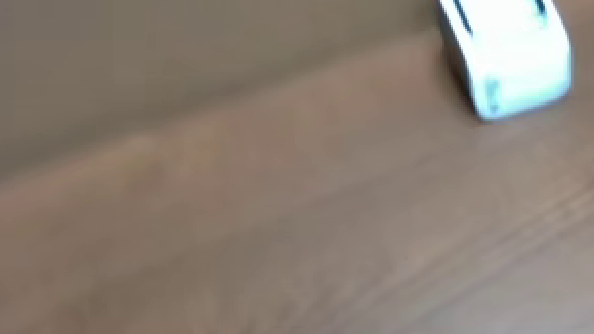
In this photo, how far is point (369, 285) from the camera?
1.614ft

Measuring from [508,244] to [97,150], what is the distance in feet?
1.323

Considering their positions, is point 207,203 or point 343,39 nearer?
point 207,203

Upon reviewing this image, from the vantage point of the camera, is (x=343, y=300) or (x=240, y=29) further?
(x=240, y=29)

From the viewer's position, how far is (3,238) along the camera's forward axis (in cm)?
62.7

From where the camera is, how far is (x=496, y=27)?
0.552 metres

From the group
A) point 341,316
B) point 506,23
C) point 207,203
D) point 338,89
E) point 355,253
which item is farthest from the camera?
point 338,89

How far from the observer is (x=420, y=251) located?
1.645 ft

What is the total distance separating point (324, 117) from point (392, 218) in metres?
0.141

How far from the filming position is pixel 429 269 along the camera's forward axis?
48.8cm

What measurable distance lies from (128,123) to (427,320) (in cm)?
37.1

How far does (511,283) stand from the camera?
1.511ft

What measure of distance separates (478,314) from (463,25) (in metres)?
0.247

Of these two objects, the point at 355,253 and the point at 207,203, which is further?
the point at 207,203

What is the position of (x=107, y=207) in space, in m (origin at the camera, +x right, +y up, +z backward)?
(-0.163, -0.038, -0.621)

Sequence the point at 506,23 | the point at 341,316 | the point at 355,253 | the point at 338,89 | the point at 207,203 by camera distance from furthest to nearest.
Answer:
the point at 338,89
the point at 207,203
the point at 506,23
the point at 355,253
the point at 341,316

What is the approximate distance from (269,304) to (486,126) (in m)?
0.242

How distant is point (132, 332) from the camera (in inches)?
20.48

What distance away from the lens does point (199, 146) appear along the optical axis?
2.121 feet

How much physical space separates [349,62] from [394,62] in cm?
4.6

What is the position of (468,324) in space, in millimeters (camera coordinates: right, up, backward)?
(120, -110, -448)

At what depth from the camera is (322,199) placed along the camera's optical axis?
1.844ft

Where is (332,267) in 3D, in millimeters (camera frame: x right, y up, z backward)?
(29, -78, -513)
